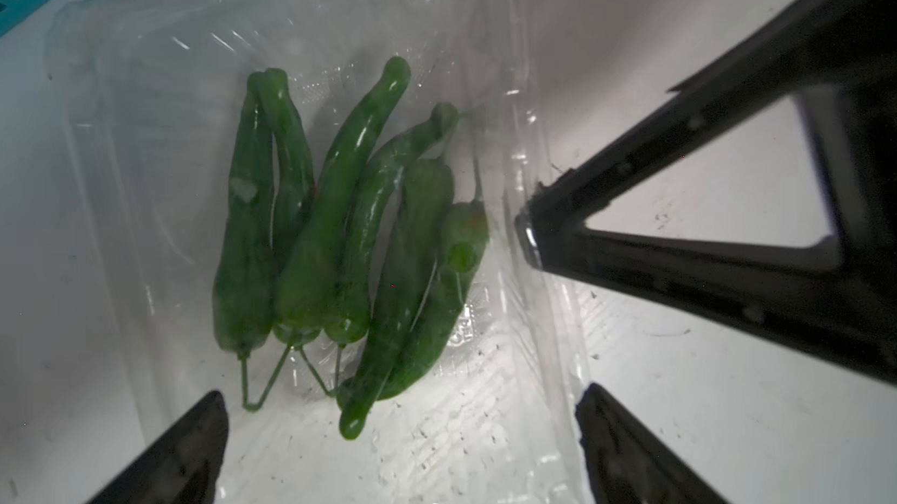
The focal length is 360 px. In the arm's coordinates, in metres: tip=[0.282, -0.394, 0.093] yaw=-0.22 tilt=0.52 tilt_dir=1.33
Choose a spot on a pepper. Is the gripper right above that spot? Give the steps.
Pepper: at (385, 337)
Going straight down, the gripper lands at: (395, 351)
Gap right in the picture ≈ -0.004 m
Gap up in the picture ≈ 0.005 m
Picture right, in the arm's axes = (cos(yaw), sin(yaw)) = (cos(-0.22), sin(-0.22)) = (0.976, -0.218)
Picture up, in the arm's axes = (-sin(yaw), cos(yaw)) = (0.218, 0.976)
Move = gap right × picture right + gap up × picture up = -0.004 × (0.976, -0.218) + 0.005 × (0.218, 0.976) = (-0.003, 0.006) m
Goal = tip + move = (0.282, -0.394) + (-0.003, 0.006) = (0.279, -0.388) m
Distance to move = √((-0.003)² + 0.006²) = 0.007 m
Lined up (within 0.02 m)? 0.007 < 0.02, so yes
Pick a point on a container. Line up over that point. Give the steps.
Container: at (233, 23)
Going straight down, the gripper lands at: (395, 351)
Gap right in the picture ≈ -0.076 m
Gap up in the picture ≈ 0.132 m
Picture right, in the arm's axes = (cos(yaw), sin(yaw)) = (cos(-0.22), sin(-0.22)) = (0.976, -0.218)
Picture up, in the arm's axes = (-sin(yaw), cos(yaw)) = (0.218, 0.976)
Move = gap right × picture right + gap up × picture up = -0.076 × (0.976, -0.218) + 0.132 × (0.218, 0.976) = (-0.045, 0.145) m
Goal = tip + move = (0.282, -0.394) + (-0.045, 0.145) = (0.237, -0.249) m
Distance to move = √((-0.045)² + 0.145²) = 0.152 m
Lined up before moving (within 0.02 m)? 0.152 ≥ 0.02, so no
